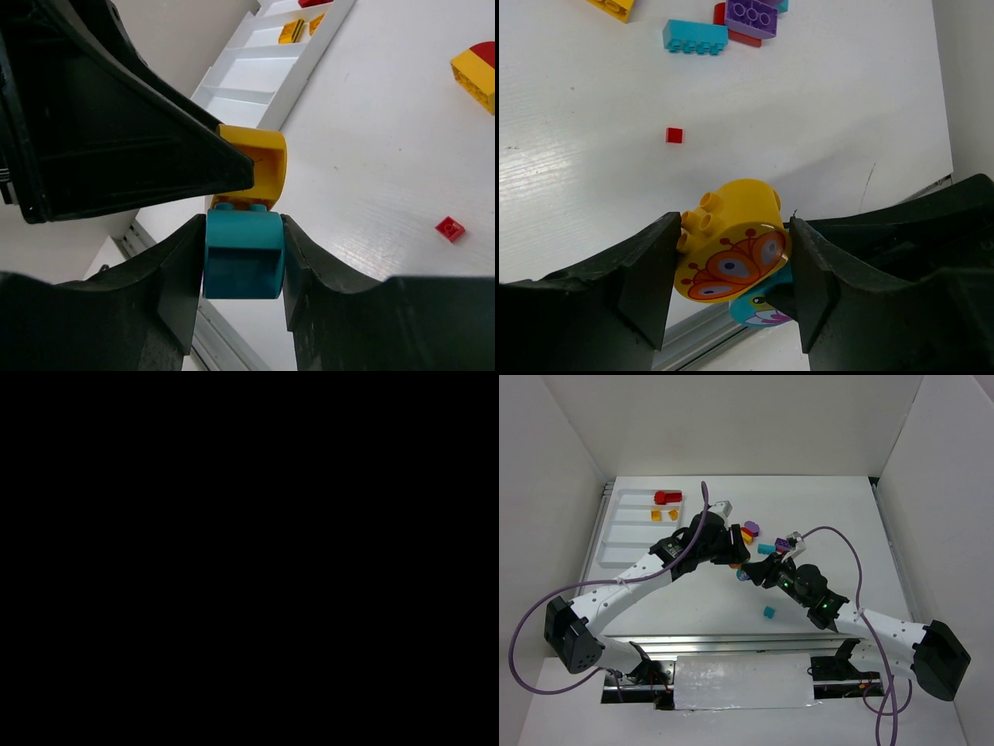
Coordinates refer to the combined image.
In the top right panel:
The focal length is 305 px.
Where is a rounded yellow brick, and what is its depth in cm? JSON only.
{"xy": [730, 232], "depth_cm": 12.5}
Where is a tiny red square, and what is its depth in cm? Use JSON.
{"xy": [674, 135], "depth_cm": 33.1}
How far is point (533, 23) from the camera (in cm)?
27.5
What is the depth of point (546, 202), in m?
0.29
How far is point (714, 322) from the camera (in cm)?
38.4
